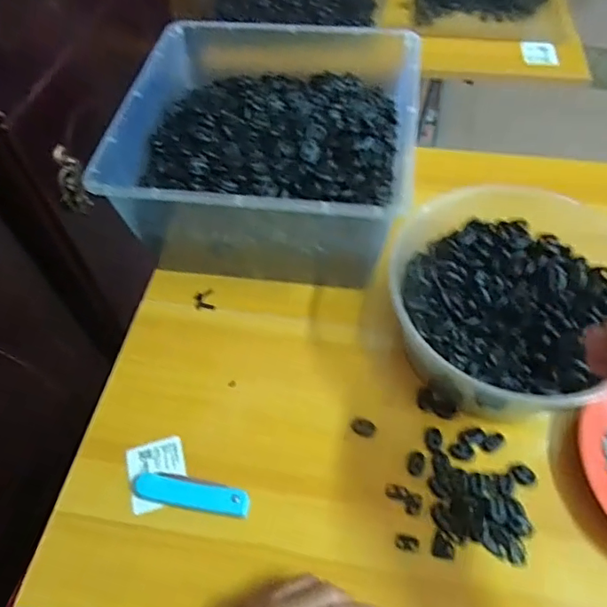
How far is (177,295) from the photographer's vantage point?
1.877 feet

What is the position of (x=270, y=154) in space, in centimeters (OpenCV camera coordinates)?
(-3.5, -15.8, 55.9)

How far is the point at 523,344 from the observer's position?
0.492m

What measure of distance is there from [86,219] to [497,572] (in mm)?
560

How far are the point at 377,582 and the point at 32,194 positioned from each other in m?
0.514

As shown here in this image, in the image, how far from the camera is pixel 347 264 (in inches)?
22.13

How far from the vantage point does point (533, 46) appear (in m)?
0.859

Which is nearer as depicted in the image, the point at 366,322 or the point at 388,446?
the point at 388,446

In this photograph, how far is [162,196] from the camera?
471 millimetres

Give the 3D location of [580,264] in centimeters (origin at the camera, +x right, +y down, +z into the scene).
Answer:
(26.7, -3.7, 50.8)

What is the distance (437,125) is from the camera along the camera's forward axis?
121.5 centimetres

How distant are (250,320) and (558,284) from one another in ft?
1.007

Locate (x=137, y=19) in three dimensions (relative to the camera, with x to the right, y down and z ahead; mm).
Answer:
(-219, -376, 697)

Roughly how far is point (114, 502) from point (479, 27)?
0.904 metres

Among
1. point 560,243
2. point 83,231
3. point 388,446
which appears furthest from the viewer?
point 83,231

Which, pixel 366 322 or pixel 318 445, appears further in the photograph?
pixel 366 322

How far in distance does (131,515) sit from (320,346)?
0.762 ft

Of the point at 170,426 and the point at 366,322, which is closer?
the point at 170,426

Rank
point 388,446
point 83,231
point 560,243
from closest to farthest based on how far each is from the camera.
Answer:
point 388,446 < point 560,243 < point 83,231

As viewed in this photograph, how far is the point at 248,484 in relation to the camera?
1.568ft

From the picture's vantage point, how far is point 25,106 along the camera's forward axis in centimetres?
51.4

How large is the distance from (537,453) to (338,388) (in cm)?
18.7

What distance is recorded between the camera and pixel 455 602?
1.361ft
